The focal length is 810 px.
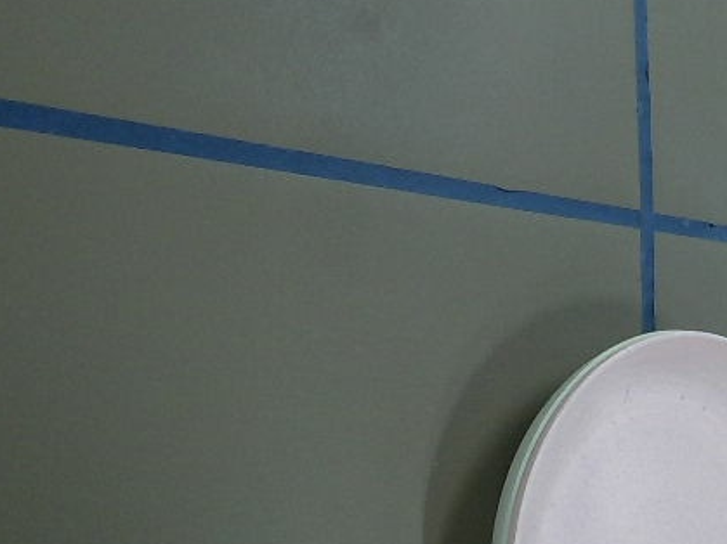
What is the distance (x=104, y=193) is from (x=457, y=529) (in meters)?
0.207

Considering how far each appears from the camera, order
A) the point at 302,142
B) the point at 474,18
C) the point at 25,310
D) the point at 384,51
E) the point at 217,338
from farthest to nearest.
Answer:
the point at 474,18, the point at 384,51, the point at 302,142, the point at 217,338, the point at 25,310

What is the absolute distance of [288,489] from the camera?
32.2cm

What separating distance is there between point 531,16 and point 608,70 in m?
0.055

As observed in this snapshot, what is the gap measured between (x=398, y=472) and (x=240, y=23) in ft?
0.656

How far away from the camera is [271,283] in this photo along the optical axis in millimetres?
330

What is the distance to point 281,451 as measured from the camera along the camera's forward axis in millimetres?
323

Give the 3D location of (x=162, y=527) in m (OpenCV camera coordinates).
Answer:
(-0.075, 0.096, 0.297)

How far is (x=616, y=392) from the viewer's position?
38.5 centimetres

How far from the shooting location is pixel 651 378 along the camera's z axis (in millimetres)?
396

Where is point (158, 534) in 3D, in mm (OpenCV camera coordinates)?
(-76, 98, 296)

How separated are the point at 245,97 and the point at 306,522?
17.5 centimetres

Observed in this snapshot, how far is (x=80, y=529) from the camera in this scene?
0.283m

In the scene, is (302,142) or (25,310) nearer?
(25,310)

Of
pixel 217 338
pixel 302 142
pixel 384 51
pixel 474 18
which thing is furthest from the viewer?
pixel 474 18

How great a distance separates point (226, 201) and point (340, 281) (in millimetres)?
59

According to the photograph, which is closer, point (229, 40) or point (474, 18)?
point (229, 40)

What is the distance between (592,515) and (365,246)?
6.69 inches

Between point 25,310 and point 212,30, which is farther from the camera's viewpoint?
point 212,30

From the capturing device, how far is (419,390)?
356mm

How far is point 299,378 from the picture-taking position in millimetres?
330

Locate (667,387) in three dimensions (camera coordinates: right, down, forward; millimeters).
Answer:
(153, 58, 404)

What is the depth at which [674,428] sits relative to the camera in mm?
409
